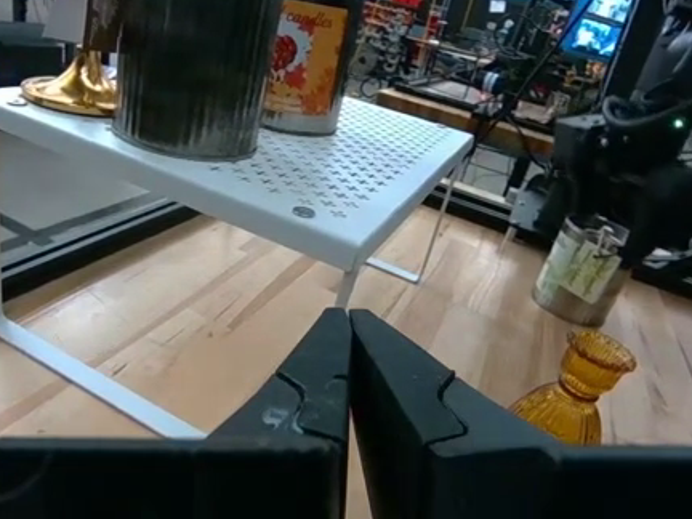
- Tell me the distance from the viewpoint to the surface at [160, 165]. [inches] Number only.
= 9.1
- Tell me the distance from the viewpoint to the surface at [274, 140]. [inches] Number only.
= 12.4
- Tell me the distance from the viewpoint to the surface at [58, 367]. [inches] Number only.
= 12.3
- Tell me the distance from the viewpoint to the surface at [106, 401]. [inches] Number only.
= 11.8
